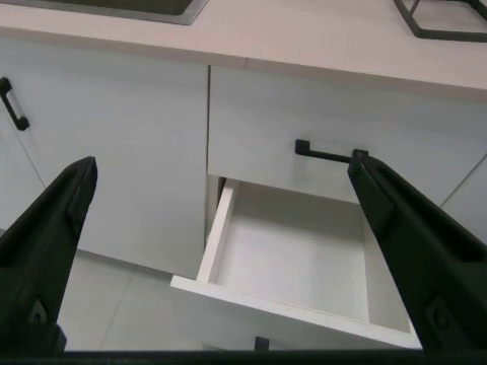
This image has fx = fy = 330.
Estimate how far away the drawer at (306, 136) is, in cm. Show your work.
Real span ≈ 37.4 cm
Edges: (209, 123), (478, 161)
Span in pixels = √((478 − 209)² + (161 − 123)²) = 272 px
Depth = focal length × real span ÷ span in pixels = 330 × 37.4 ÷ 272 = 45.4 cm
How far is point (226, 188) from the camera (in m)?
0.623
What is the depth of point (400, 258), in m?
0.100
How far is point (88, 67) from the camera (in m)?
0.495
